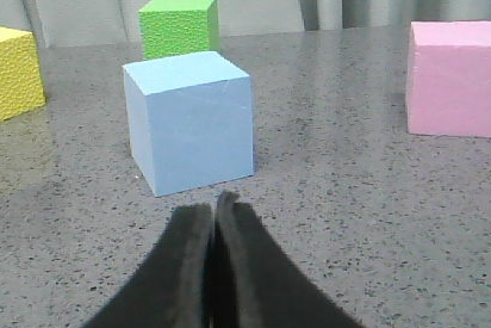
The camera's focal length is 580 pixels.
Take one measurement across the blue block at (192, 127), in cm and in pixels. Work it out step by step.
Real size ≈ 8.0 cm
Opposite edges: (182, 56), (201, 187)
Size in the image = √((201 − 182)² + (187 − 56)²) = 132 px
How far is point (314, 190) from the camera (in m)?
0.32
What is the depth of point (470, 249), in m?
0.26
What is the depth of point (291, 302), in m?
0.08
